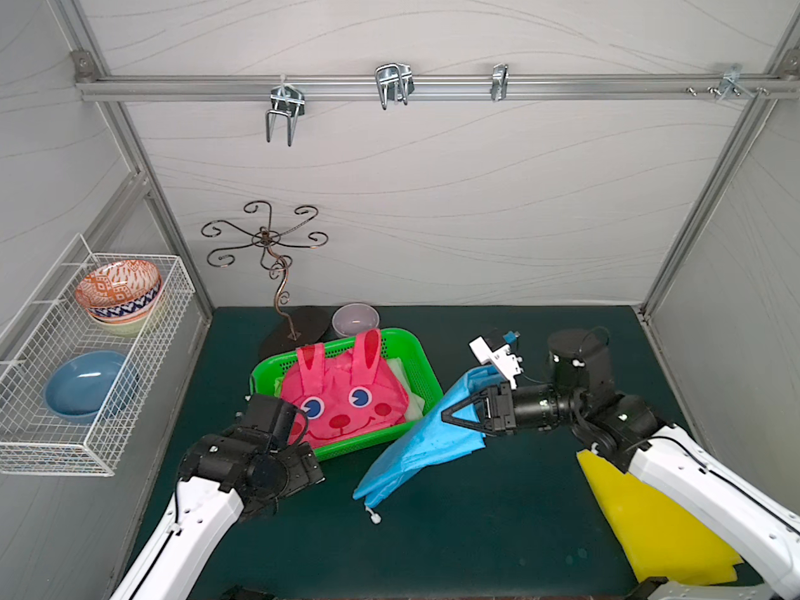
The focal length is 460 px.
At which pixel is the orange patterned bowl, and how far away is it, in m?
(116, 292), 0.747 m
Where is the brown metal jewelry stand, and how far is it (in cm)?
(269, 241), 92.3 cm
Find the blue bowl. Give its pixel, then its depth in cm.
(77, 386), 67.3 cm
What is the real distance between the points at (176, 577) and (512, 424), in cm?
39.6
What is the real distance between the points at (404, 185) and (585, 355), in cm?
61.7
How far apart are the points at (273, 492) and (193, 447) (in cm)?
14.6
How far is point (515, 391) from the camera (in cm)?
62.2
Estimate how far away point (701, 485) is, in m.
0.483
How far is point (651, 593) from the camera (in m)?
0.661
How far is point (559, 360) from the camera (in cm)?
56.7
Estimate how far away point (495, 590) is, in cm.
80.4
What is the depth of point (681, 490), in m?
0.495
